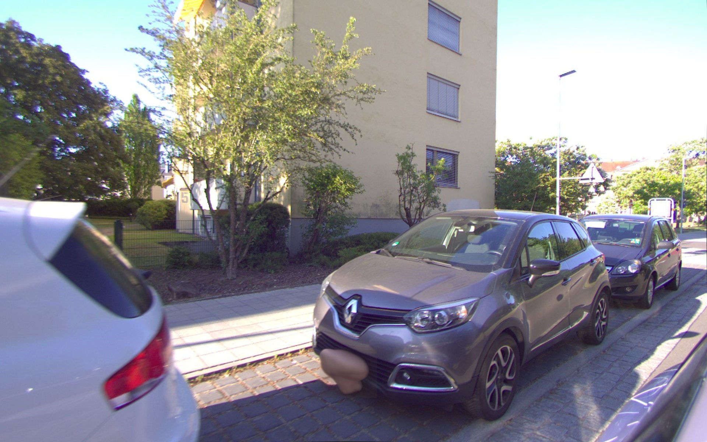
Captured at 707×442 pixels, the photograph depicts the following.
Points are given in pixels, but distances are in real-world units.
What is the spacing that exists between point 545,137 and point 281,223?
36116 mm

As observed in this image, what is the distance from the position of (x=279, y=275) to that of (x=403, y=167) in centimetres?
630

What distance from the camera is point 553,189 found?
598 inches

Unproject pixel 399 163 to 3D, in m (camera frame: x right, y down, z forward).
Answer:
(1.79, -1.80, 12.85)

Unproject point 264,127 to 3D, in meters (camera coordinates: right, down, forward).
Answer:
(-1.47, -1.48, 6.34)

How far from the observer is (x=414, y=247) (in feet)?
12.9

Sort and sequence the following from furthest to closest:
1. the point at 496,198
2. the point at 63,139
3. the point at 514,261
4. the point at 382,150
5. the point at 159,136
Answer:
the point at 63,139, the point at 496,198, the point at 382,150, the point at 159,136, the point at 514,261

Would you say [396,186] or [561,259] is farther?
[396,186]

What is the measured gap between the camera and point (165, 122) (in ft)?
21.0

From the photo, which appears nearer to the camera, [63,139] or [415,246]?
[415,246]

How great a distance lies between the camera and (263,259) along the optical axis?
8.18 metres

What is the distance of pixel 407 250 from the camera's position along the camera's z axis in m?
3.86

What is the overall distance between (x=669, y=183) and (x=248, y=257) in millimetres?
44490

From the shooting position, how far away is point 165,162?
262 inches

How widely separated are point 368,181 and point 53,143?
37627mm

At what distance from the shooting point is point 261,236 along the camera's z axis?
8.51 m

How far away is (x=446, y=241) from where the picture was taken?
482 centimetres

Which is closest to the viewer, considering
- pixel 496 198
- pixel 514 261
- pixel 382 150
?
pixel 514 261

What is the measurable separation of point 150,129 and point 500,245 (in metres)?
5.95

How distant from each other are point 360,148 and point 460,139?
5.66 metres

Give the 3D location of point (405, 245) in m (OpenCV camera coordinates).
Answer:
(0.61, 0.31, 3.97)

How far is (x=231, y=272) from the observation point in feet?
23.4

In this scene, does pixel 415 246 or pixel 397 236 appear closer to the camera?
pixel 415 246
